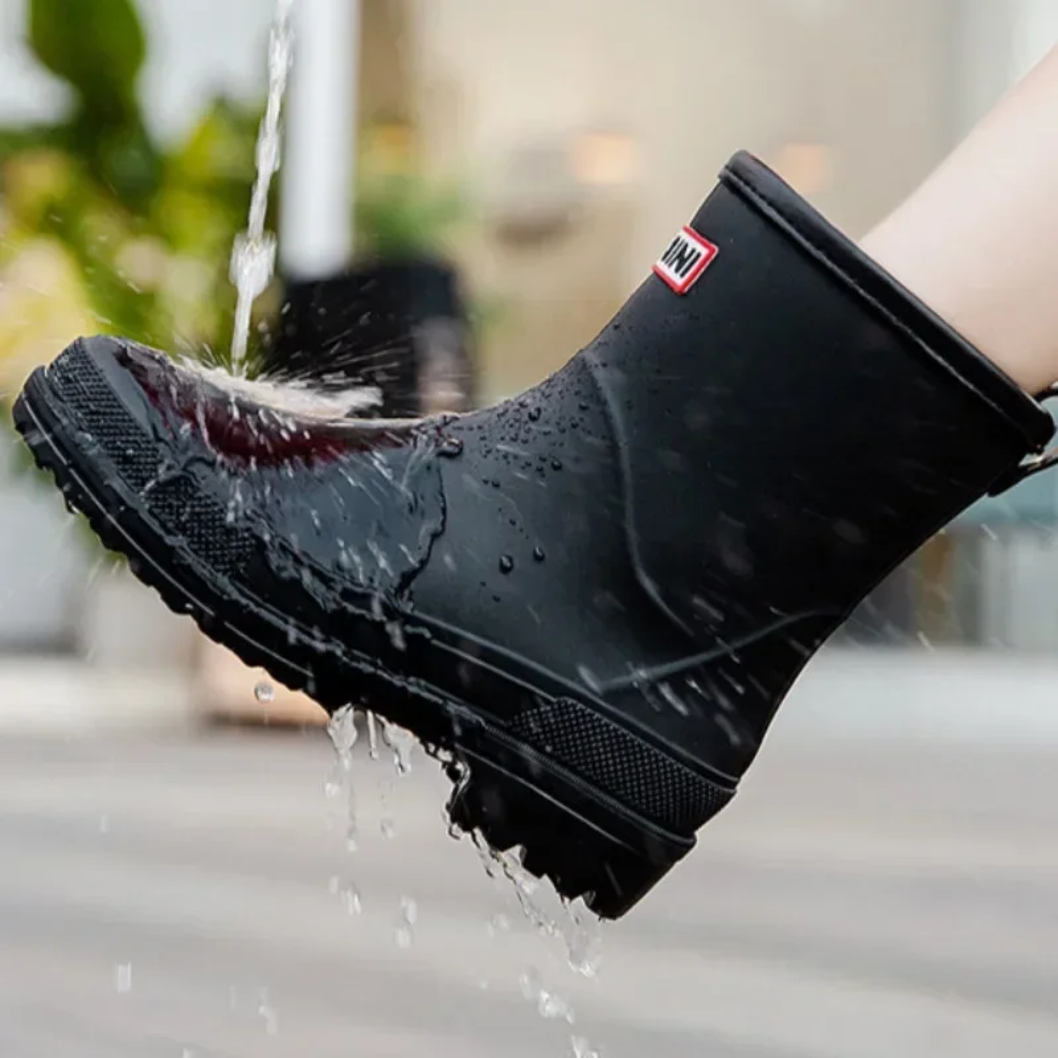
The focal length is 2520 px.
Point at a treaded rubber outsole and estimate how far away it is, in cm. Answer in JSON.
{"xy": [458, 735], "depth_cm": 87.5}
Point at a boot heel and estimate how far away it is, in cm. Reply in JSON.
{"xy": [560, 827], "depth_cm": 87.4}
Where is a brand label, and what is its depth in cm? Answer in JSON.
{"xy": [685, 259], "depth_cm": 87.6}
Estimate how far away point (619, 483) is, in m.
0.888
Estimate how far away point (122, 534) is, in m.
0.878
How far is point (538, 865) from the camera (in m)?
0.881
